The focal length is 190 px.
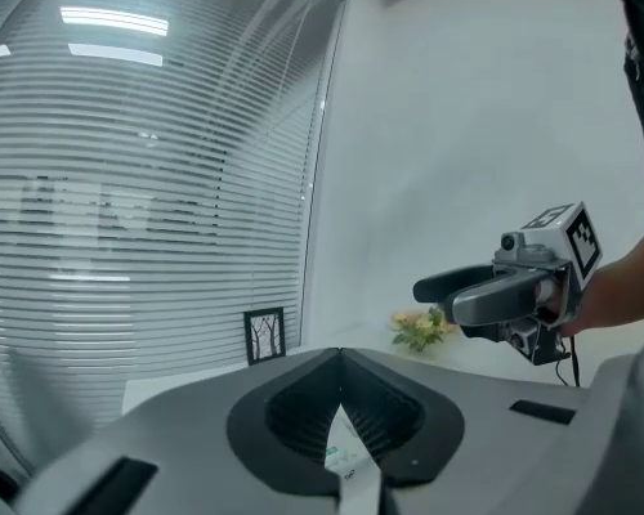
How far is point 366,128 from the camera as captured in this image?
28.17 inches

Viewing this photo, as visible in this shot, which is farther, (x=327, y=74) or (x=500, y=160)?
(x=327, y=74)

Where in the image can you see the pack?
[350,453]

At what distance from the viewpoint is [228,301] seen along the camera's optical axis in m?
0.51

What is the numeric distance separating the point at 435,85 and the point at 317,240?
2.528 ft

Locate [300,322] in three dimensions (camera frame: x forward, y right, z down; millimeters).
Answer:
(647, -75, 221)

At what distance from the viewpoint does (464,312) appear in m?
0.11

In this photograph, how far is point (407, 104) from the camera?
0.62m

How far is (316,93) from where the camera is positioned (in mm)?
573

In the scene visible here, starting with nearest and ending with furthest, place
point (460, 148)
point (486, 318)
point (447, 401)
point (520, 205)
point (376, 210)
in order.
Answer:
point (447, 401) → point (486, 318) → point (520, 205) → point (460, 148) → point (376, 210)

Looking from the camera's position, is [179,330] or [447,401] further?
[179,330]

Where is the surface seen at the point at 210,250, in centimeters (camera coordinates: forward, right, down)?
(47.3, -28.7, -1.7)

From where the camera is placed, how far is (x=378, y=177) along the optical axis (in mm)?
744

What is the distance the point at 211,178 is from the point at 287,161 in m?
0.23

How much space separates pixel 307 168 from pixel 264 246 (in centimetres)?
29.0

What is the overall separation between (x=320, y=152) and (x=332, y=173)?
8.3 centimetres

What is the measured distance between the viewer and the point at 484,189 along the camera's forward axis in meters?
0.45

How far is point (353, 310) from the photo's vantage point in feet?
2.58
